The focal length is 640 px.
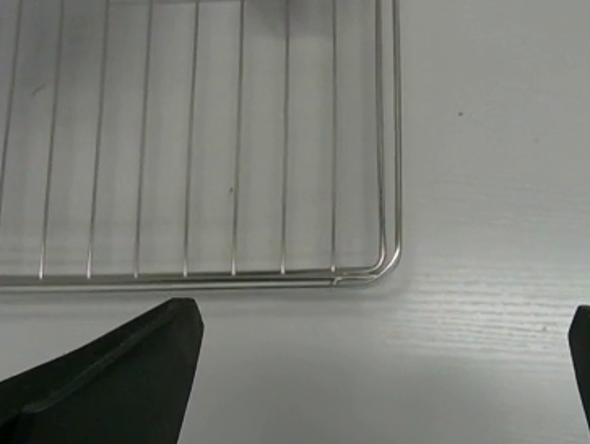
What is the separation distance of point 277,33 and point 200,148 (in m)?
0.093

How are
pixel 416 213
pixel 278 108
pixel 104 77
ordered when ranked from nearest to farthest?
pixel 416 213 → pixel 278 108 → pixel 104 77

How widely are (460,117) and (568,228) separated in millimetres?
96

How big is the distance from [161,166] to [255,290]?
103 millimetres

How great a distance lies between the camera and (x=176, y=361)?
14.0 centimetres

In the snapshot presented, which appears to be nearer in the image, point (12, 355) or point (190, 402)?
point (190, 402)

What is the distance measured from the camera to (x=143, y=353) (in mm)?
122

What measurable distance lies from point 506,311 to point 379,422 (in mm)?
99

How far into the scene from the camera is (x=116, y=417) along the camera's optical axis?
0.362 ft

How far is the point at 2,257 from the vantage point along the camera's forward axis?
44.1 centimetres

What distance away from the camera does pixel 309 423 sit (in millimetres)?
379

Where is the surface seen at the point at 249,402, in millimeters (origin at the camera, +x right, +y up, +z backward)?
(-26, -108, -388)

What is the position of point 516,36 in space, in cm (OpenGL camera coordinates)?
(14.3, 12.1, -40.0)

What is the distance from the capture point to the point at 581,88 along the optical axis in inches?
15.15

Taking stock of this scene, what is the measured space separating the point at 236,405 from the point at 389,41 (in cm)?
24.9

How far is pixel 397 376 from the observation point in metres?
0.373

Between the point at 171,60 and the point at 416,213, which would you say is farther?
the point at 171,60

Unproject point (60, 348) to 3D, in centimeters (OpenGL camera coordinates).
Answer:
(-14.3, -7.9, -42.0)

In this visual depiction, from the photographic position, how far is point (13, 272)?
43.7 centimetres

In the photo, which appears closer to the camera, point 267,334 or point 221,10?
point 267,334

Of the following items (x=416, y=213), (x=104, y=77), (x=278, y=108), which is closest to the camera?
(x=416, y=213)

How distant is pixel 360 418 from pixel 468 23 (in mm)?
260

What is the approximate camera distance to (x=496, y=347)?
1.196 ft
